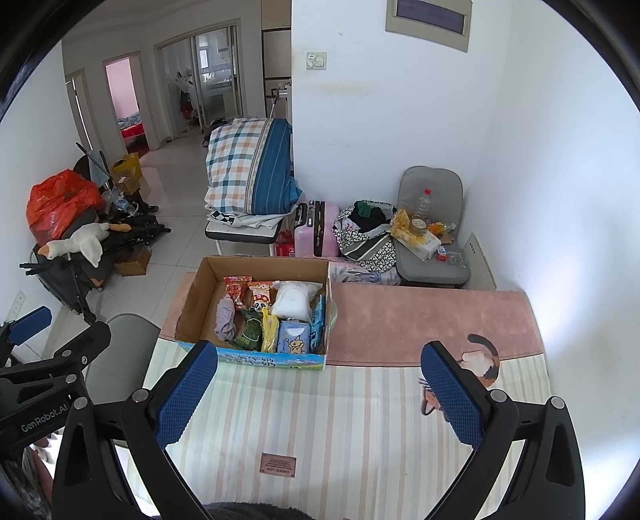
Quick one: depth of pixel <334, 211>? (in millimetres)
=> Around 1309 mm.
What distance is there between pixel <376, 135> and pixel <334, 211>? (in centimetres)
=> 46.7 cm
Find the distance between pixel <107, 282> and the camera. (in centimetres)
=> Its depth is about 157.3 cm.
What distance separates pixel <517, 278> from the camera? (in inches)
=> Approximately 29.8 in.
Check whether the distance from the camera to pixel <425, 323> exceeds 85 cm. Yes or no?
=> No
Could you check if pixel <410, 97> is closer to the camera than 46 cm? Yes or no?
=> No
